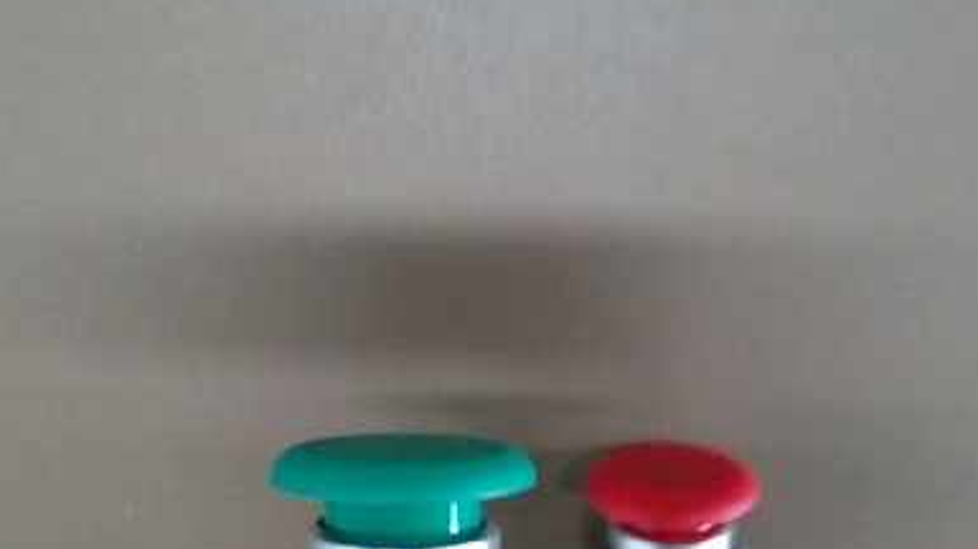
Question: How much is the distance from the green button located at (397, 489) to the red-capped button located at (661, 489)? Round it.
Answer: Approx. 10 centimetres

Question: The red-capped button located at (661, 489) — how wide is it in reality? Round it.
Answer: Approx. 4 centimetres

